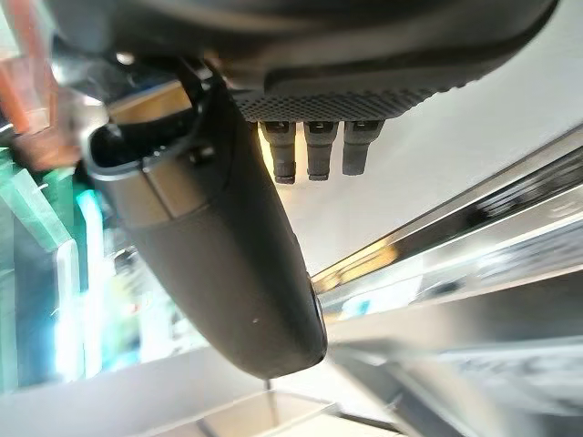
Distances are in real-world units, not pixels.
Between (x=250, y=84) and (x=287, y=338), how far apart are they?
7.4 cm

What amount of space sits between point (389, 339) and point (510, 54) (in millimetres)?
292

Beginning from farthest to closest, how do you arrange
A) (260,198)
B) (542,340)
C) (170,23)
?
1. (542,340)
2. (260,198)
3. (170,23)

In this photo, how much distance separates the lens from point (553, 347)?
6.58 inches

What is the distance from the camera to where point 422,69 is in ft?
0.17

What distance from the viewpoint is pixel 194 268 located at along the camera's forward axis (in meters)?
0.07

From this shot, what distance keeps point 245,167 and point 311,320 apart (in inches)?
2.34

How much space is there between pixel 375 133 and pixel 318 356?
9.6 cm

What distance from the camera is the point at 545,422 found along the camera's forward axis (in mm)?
198

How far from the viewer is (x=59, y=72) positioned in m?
0.05

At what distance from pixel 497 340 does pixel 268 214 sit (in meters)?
0.21

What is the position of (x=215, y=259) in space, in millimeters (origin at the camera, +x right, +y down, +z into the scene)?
(-18, 8, 65)

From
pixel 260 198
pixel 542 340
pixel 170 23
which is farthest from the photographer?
pixel 542 340

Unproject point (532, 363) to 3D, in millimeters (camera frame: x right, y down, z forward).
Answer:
(163, 92, 185)

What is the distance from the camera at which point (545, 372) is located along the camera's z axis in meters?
0.18

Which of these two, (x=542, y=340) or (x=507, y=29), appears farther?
(x=542, y=340)

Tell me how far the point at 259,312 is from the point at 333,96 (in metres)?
0.06

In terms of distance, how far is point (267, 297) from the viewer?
7.7 centimetres

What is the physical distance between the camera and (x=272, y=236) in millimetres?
72

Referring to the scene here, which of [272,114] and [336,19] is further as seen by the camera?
[272,114]

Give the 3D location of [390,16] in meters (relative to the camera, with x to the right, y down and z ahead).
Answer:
(0.015, -0.033, 0.043)

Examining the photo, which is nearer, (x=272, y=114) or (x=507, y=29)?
(x=507, y=29)

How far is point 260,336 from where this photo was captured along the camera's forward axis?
0.09 metres
